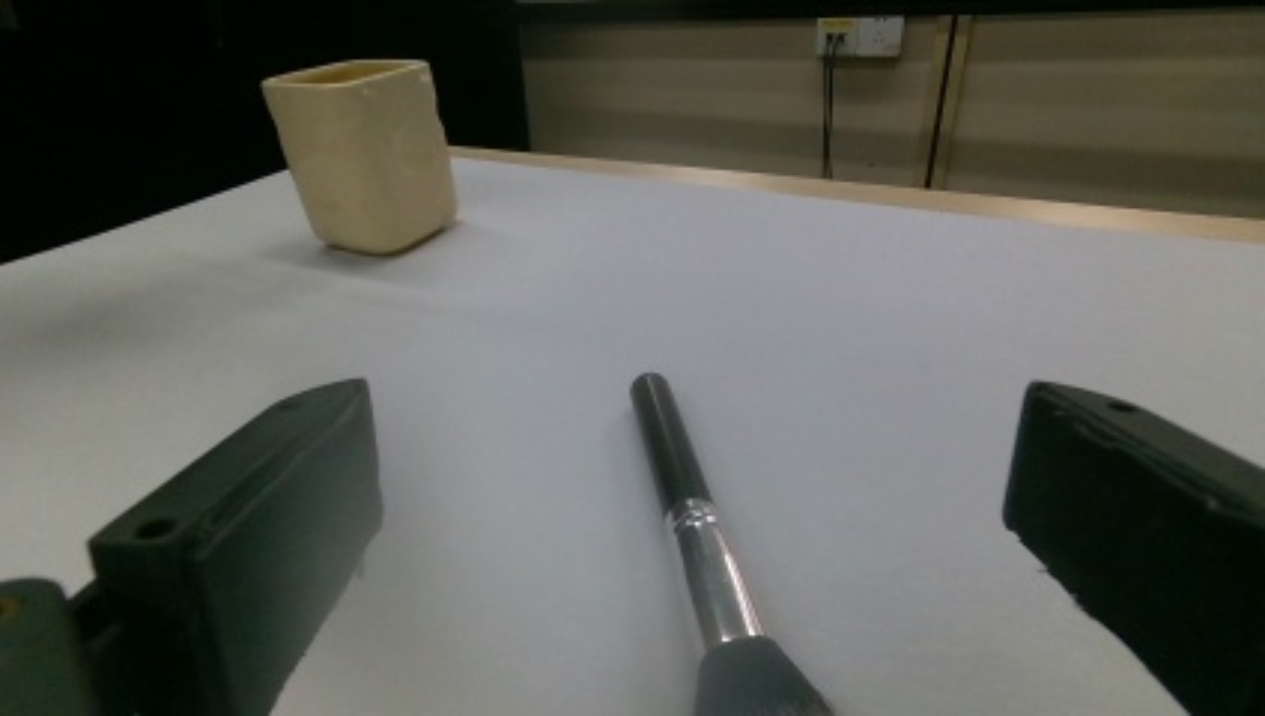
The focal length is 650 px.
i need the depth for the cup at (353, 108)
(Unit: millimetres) Around 372 millimetres
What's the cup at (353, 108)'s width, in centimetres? Around 9.4 centimetres
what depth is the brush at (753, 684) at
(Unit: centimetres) Around 14.2 centimetres
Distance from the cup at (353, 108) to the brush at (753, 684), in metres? Around 0.366 metres
